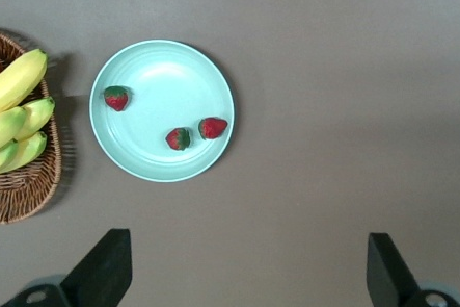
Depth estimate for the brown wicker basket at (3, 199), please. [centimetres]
58.4 cm.
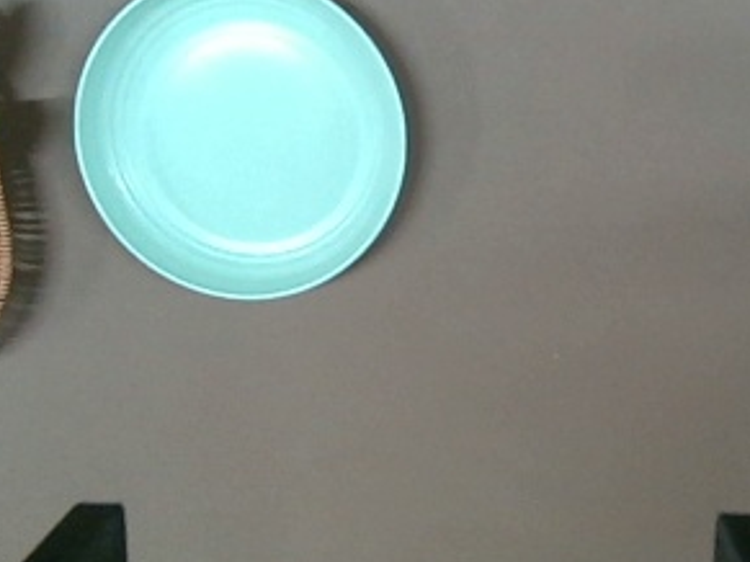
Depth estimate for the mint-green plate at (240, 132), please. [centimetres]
61.0 cm.
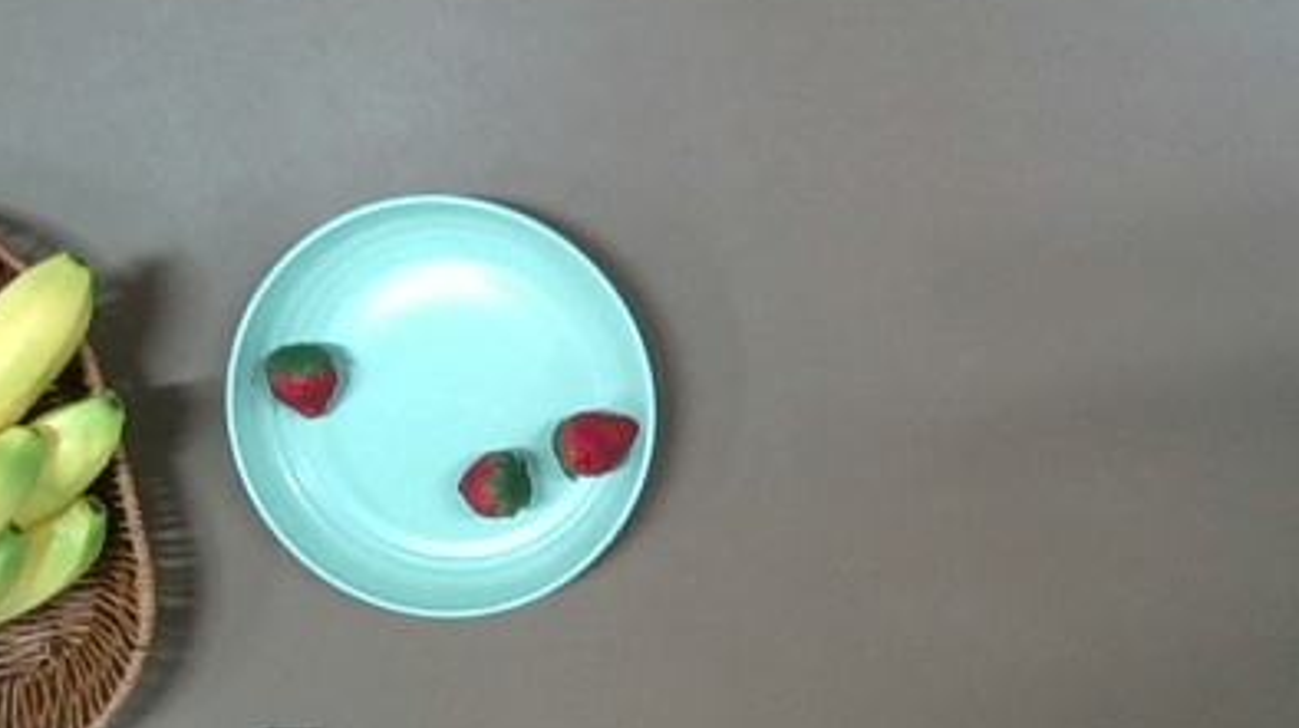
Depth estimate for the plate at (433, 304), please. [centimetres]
60.4 cm.
